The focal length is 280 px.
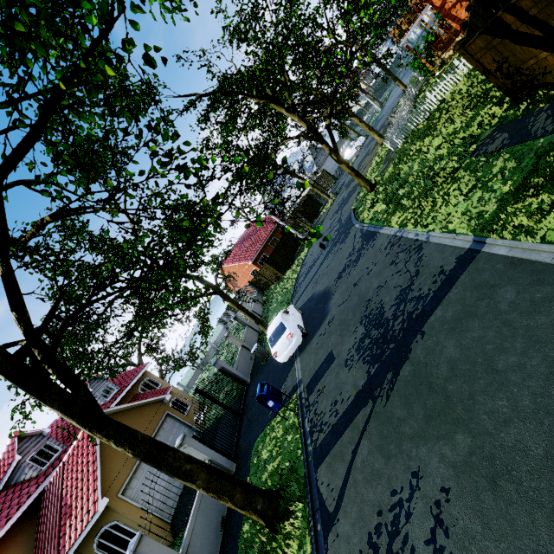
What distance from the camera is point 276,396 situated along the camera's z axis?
9.51 meters

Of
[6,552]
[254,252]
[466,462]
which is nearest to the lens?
[466,462]

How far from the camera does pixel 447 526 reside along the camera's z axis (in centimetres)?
376

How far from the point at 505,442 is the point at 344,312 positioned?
23.3ft

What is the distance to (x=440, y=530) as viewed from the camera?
12.5 feet

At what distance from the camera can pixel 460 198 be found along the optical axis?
8.21 meters

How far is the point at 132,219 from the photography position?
52.5 ft

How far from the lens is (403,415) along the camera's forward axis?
547cm

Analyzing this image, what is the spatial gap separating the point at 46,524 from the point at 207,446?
967 cm

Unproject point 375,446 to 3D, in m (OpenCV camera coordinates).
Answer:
(2.00, 3.45, 5.65)

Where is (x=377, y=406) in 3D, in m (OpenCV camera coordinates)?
(2.28, 2.92, 6.25)

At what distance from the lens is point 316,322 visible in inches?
511

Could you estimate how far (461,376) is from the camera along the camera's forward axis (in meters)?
4.89

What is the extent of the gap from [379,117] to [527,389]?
48.7m

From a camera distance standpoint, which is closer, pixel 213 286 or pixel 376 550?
pixel 376 550

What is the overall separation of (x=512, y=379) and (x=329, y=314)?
8.07 m

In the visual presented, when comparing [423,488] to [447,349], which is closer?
[423,488]

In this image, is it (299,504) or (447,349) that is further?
(299,504)

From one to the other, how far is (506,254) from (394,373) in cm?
342

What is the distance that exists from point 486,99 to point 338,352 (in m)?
10.9

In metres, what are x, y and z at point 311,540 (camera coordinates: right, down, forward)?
(0.69, 5.33, 5.60)

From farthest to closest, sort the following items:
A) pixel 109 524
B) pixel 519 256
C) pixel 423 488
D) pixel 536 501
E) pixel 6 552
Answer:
pixel 6 552 → pixel 109 524 → pixel 519 256 → pixel 423 488 → pixel 536 501

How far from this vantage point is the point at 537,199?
18.8ft
